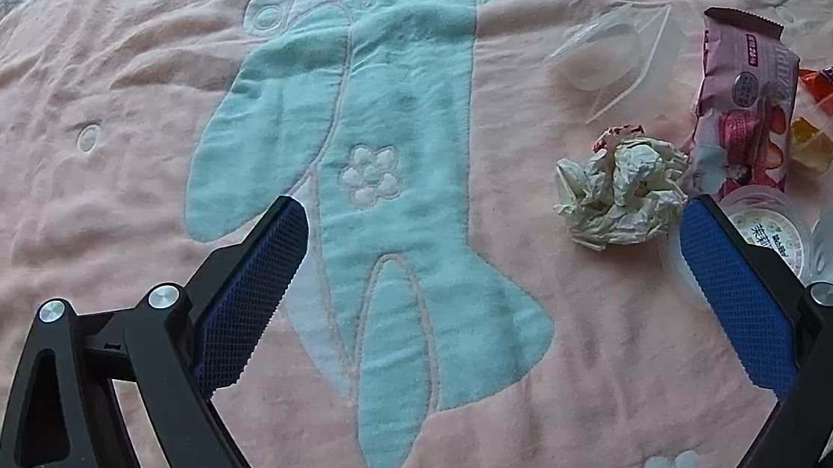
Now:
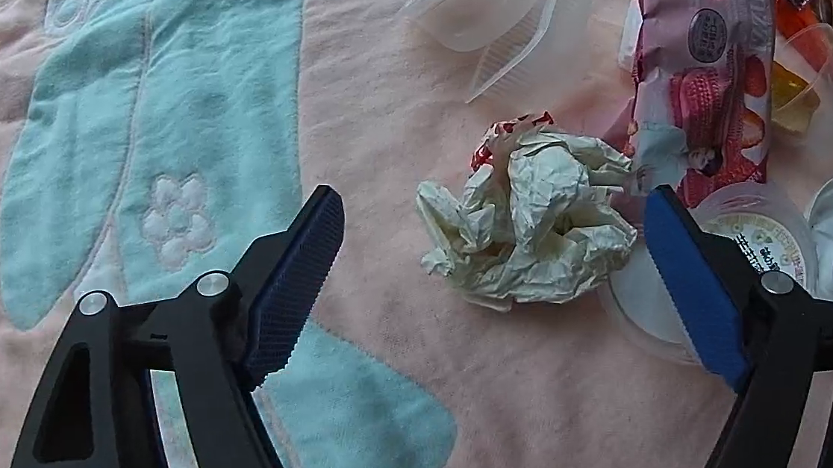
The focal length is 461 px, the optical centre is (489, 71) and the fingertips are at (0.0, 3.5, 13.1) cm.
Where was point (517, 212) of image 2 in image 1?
[618, 178]
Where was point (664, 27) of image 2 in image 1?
[718, 82]
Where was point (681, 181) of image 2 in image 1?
[722, 185]
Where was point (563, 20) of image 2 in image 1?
[654, 76]
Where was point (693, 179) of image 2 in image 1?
[730, 185]
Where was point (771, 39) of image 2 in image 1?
[791, 96]
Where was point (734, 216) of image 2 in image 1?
[755, 211]
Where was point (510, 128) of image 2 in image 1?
[618, 131]
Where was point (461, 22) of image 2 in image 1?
[586, 72]
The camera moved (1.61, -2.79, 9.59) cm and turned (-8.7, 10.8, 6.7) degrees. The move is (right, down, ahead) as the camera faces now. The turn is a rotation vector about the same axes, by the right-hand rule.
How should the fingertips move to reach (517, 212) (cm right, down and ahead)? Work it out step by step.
Same point in image 1: (618, 178)
Lens distortion: small
With the camera's turn undone = (618, 178) rotated by (8.7, -10.8, -6.7) degrees = (533, 94)
Shift in y = 94 - 212 = -118 px
Pixels from centre = 94 - 71 = 23 px
Depth = (focal length * move down - pixels from centre * move ahead) / shift = (461 * (-2.79) - 23 * 9.59) / (-118) = (-1286.19 - 220.57) / (-118) = -1506.76 / (-118) = 12.8 cm
Right of the camera = (x - centre x) * depth / focal length = (517 - 489) * 12.8 / 461 = 0.8 cm
Down from the camera = (y - centre y) * depth / focal length = (212 - 71) * 12.8 / 461 = 3.9 cm
Offset = (right, down, depth) - fingertips = (0.8, 3.9, 12.8) - (0.0, 3.5, 13.1) = (0.8, 0.4, -0.3) cm
Would the fingertips close on that exact spot? yes
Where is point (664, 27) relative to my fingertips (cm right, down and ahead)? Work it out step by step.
Same point in image 1: (718, 82)
Lens distortion: too large to triangulate
Depth by eye ~ 15.9 cm
Right of the camera ~ 6.4 cm
Down from the camera ~ -1.6 cm
Offset = (right, down, depth) - fingertips = (6.4, -1.6, 15.9) - (0.0, 3.5, 13.1) = (6.4, -5.1, 2.8) cm
Would the fingertips close on that exact spot? no
